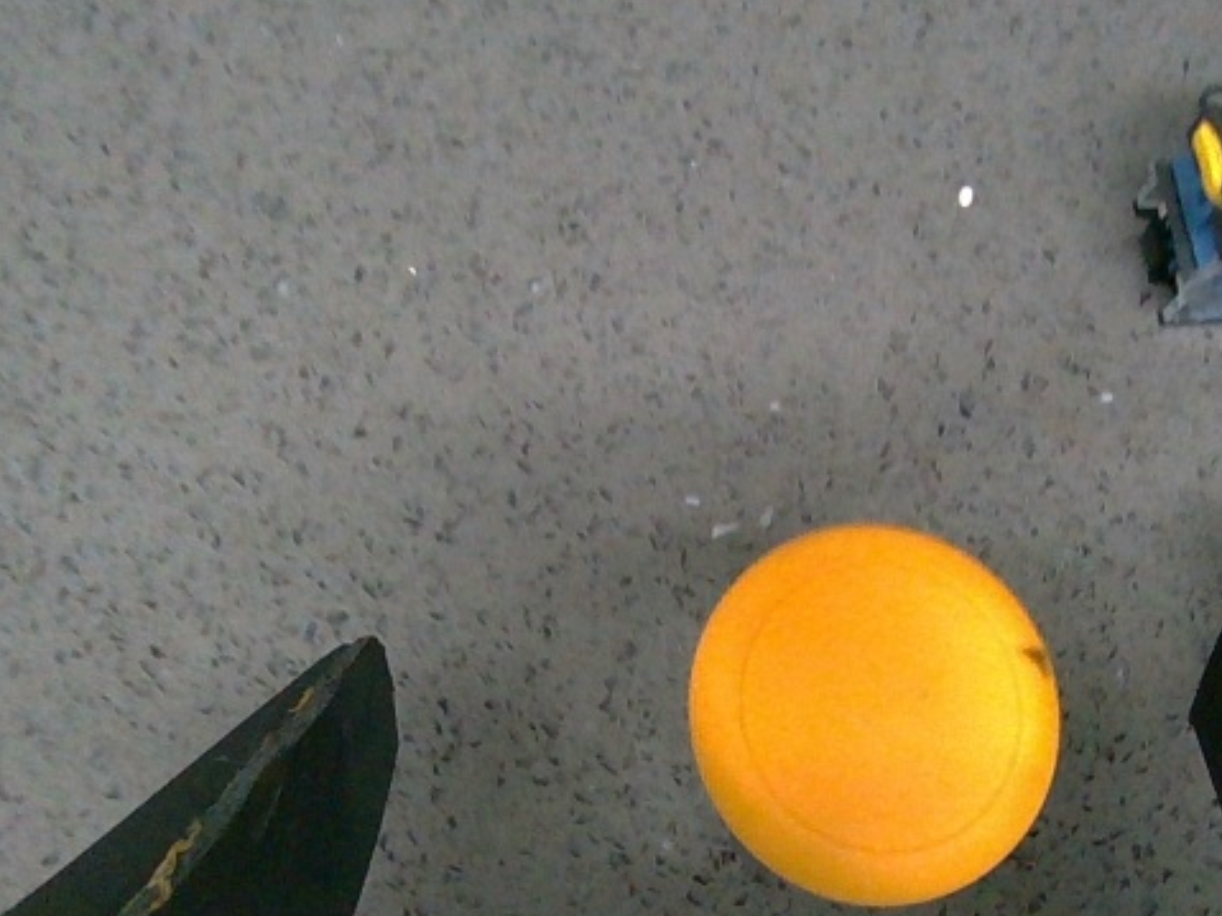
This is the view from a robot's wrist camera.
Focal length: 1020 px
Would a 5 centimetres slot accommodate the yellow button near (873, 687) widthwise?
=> yes
